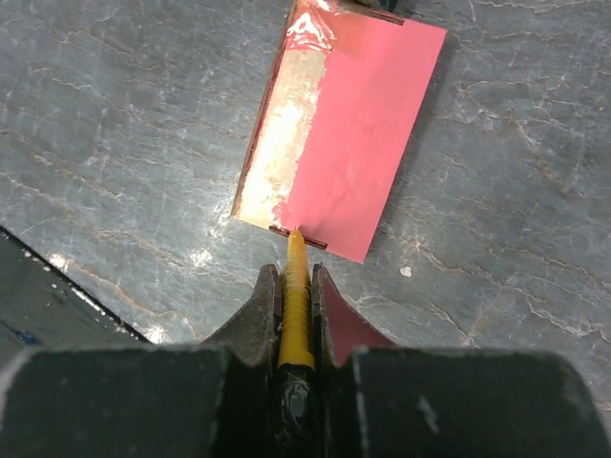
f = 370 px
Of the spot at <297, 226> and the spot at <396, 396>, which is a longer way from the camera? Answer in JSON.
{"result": "spot at <297, 226>"}
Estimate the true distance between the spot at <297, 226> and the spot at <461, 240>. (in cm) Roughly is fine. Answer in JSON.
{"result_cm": 10}
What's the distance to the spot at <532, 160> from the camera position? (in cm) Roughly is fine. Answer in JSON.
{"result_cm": 21}
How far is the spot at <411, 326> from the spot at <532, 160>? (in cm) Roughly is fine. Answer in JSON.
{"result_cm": 12}
